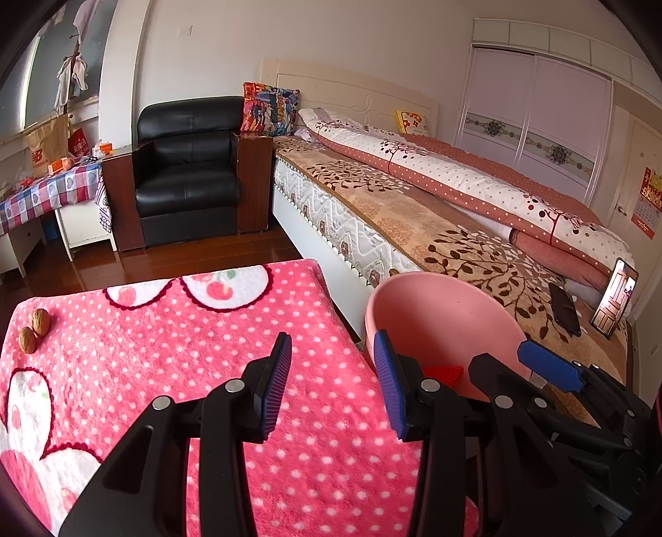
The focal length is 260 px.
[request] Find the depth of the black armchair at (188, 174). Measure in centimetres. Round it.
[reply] Roughly 110 centimetres.
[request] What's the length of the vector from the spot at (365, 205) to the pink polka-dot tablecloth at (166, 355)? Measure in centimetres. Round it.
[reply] They're about 57 centimetres apart.
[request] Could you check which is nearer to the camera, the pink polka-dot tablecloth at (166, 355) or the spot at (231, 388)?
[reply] That's the spot at (231, 388).
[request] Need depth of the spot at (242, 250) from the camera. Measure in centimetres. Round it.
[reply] It's roughly 124 centimetres from the lens.
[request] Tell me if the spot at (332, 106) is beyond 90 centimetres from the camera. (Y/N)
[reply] Y
